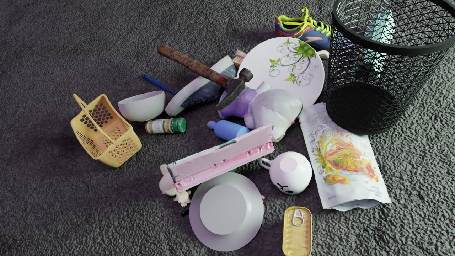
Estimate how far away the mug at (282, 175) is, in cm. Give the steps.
Opposite edges: (259, 164), (310, 164)
Physical size across the line of sight ~ 11.3 cm
Apparent size = 310 - 259 = 51 px
Focal length ~ 330 px
Distance = focal length * physical size / apparent size = 330 * 11.3 / 51 = 73.1 cm
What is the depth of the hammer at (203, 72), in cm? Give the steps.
Opposite edges: (161, 43), (227, 106)
Physical size across the line of sight ~ 24.0 cm
Apparent size = sqrt((227 - 161)**2 + (106 - 43)**2) = 91 px
Distance = focal length * physical size / apparent size = 330 * 24.0 / 91 = 87.0 cm
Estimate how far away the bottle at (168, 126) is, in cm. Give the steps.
Opposite edges: (145, 127), (186, 124)
Physical size across the line of sight ~ 11.3 cm
Apparent size = sqrt((186 - 145)**2 + (127 - 124)**2) = 41 px
Distance = focal length * physical size / apparent size = 330 * 11.3 / 41 = 91.0 cm
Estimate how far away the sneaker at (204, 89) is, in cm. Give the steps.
Opposite edges: (169, 115), (235, 66)
Physical size across the line of sight ~ 22.7 cm
Apparent size = sqrt((235 - 169)**2 + (115 - 66)**2) = 82 px
Distance = focal length * physical size / apparent size = 330 * 22.7 / 82 = 91.4 cm
